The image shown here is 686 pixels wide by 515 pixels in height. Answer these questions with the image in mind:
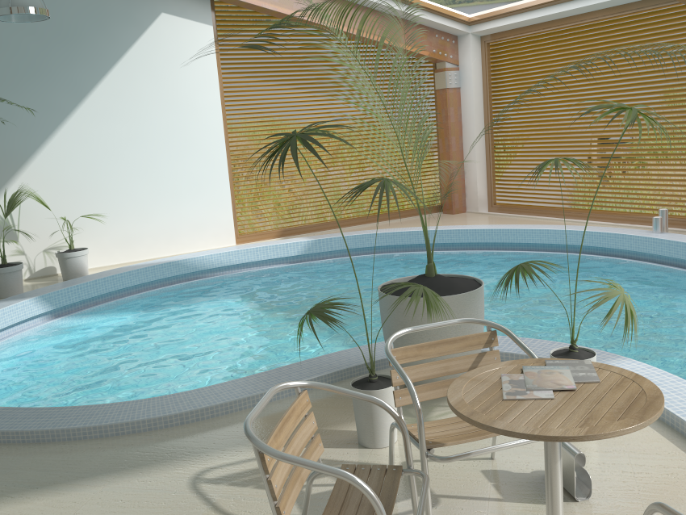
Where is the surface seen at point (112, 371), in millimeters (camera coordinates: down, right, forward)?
(986, -1990, 6196)

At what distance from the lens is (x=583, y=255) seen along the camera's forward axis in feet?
31.2

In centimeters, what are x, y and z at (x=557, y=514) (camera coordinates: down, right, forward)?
(89, 74, 247)

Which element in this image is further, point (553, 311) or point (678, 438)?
point (553, 311)

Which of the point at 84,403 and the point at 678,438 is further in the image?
the point at 84,403

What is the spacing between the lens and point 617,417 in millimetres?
2177

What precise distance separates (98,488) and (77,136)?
23.3ft

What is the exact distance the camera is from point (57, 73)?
943 centimetres

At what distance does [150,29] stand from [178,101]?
104 cm

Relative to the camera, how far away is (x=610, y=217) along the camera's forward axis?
10.4 metres

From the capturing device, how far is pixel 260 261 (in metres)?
10.4

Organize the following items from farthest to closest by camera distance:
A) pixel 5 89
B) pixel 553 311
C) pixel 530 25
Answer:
1. pixel 530 25
2. pixel 5 89
3. pixel 553 311

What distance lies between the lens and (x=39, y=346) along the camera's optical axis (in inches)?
283

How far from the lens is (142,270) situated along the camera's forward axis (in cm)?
933

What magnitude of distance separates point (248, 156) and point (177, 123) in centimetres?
827

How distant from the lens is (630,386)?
95.0 inches

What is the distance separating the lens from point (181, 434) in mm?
4108

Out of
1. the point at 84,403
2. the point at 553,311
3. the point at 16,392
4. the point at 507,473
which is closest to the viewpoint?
the point at 507,473

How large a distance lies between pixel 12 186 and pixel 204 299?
3048 millimetres

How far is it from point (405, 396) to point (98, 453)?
186 cm

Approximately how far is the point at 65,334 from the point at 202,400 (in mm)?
3799

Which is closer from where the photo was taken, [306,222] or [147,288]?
[147,288]

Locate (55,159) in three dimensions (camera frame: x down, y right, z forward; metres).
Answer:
(-1.31, -3.83, 9.54)
